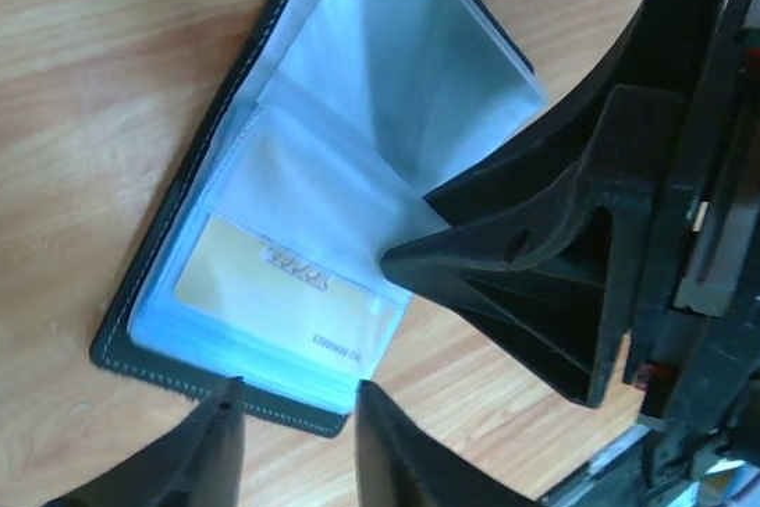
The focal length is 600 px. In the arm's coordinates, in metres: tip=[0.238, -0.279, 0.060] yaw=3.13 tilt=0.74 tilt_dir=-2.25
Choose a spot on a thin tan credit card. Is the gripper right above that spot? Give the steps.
Thin tan credit card: pixel (249, 280)
Spot straight below the gripper: (228, 337)
Gap right in the picture ~ 0.007 m
Gap up in the picture ~ 0.018 m
Picture right, in the arm's axes = (cos(yaw), sin(yaw)) = (cos(3.13), sin(3.13)) = (-1.000, 0.012)
Picture up, in the arm's axes = (-sin(yaw), cos(yaw)) = (-0.012, -1.000)
Move = gap right * picture right + gap up * picture up = 0.007 * (-1.000, 0.012) + 0.018 * (-0.012, -1.000) = (-0.007, -0.018) m
New position = tip + move = (0.238, -0.279) + (-0.007, -0.018) = (0.231, -0.297) m
Distance to move = sqrt((-0.007)**2 + (-0.018)**2) = 0.019 m
Lined up (within 0.02 m)? 0.019 < 0.02, so yes
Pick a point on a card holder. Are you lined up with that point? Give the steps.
Card holder: pixel (380, 88)
Spot straight below the gripper: (228, 337)
Gap right in the picture ~ 0.050 m
Gap up in the picture ~ 0.074 m
Picture right, in the arm's axes = (cos(yaw), sin(yaw)) = (cos(3.13), sin(3.13)) = (-1.000, 0.012)
Picture up, in the arm's axes = (-sin(yaw), cos(yaw)) = (-0.012, -1.000)
Move = gap right * picture right + gap up * picture up = 0.050 * (-1.000, 0.012) + 0.074 * (-0.012, -1.000) = (-0.051, -0.073) m
New position = tip + move = (0.238, -0.279) + (-0.051, -0.073) = (0.187, -0.352) m
Distance to move = sqrt((-0.051)**2 + (-0.073)**2) = 0.089 m
Lined up (within 0.02 m)? 0.089 >= 0.02, so no
